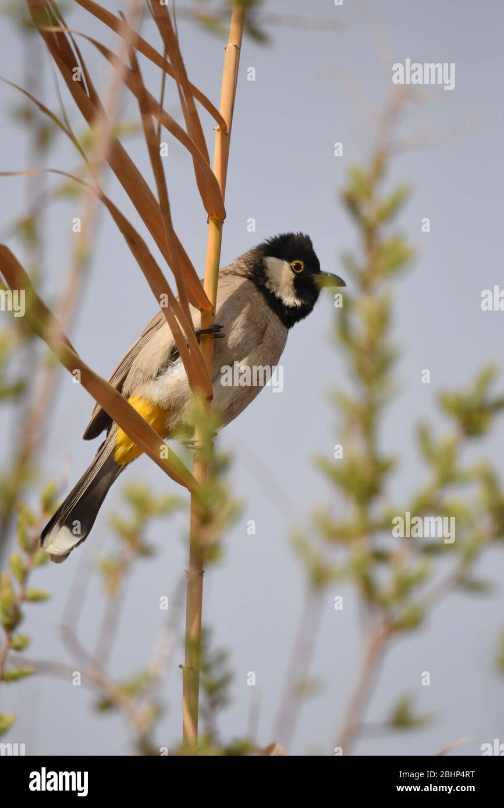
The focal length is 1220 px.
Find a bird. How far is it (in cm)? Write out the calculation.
Location: (164, 378)
Edge pixels: (41, 545), (312, 245)
Apparent size = sqrt((312 - 41)^2 + (545 - 245)^2) = 404 px
True size ≈ 18.0 cm
Distance from the camera = focal length * true size / apparent size = 1220 * 18.0 / 404 = 54.4 cm
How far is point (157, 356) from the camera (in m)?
0.531
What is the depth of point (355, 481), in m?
0.329
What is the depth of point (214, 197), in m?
0.324
